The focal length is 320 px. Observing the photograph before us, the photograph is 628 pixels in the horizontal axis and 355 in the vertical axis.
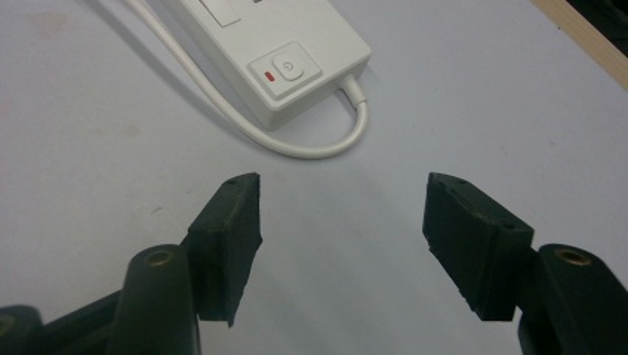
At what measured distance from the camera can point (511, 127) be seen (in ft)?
0.835

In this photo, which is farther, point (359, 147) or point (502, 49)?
point (502, 49)

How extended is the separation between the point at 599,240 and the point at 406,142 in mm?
165

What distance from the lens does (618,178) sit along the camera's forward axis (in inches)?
10.40

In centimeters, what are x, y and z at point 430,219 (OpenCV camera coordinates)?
(3.5, 1.3, 9.6)

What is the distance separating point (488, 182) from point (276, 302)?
6.68 inches

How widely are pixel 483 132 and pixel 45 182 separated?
28.3 cm

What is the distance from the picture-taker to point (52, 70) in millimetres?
184

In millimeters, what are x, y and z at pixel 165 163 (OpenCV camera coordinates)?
(-84, -8, 183)

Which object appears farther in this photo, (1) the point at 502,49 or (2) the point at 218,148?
(1) the point at 502,49

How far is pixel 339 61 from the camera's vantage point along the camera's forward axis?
203 millimetres

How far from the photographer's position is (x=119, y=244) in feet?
0.538

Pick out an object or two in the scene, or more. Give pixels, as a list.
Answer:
- cable [325,151]

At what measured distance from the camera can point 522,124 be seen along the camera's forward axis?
258 mm

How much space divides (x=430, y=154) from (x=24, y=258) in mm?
239

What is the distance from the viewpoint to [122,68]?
0.638ft

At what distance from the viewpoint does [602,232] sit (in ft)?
0.791

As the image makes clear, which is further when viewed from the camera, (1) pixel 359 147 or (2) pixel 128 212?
(1) pixel 359 147
